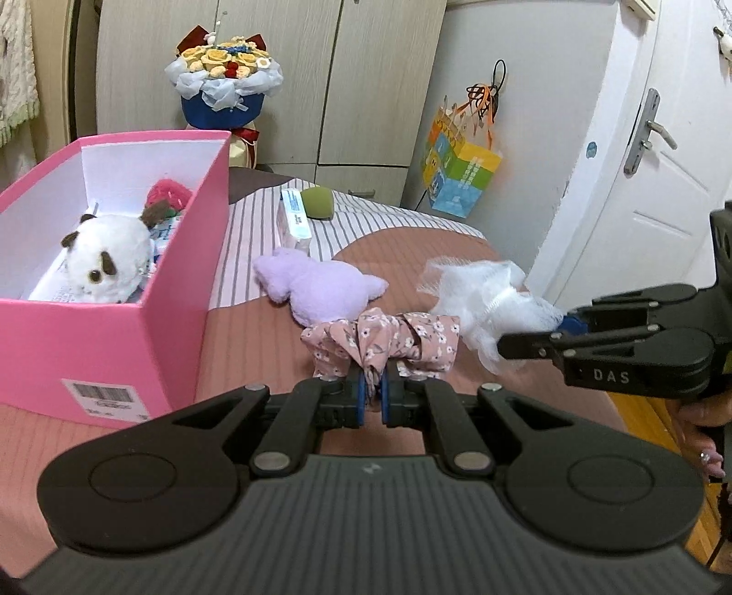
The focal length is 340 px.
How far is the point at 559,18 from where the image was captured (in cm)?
49.8

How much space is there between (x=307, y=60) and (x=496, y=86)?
0.533m

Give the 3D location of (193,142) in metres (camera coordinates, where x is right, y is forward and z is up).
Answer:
(-0.193, 0.317, 0.154)

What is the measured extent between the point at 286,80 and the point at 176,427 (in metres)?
1.012

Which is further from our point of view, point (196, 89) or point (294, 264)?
point (196, 89)

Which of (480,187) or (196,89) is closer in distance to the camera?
(196,89)

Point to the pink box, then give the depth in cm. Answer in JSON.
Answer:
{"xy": [138, 330], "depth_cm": 11.6}

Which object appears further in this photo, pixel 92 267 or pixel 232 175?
pixel 232 175

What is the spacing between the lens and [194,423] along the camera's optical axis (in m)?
0.075

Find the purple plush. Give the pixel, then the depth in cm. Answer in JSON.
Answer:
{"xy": [316, 294], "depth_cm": 26.3}

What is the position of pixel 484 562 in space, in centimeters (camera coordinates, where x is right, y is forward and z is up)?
(1.7, 3.5, -4.1)

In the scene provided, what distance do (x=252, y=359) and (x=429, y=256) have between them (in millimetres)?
249

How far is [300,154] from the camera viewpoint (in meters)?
1.012

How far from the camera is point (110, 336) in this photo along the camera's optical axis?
0.113 m

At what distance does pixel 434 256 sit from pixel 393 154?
2.733 ft

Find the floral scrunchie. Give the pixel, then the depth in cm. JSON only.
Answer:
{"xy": [385, 342], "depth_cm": 13.3}

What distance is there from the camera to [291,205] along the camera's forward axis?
13.37 inches

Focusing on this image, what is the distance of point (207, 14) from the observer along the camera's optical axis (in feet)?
2.046

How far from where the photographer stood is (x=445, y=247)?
441 millimetres

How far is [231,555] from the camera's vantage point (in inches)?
1.39
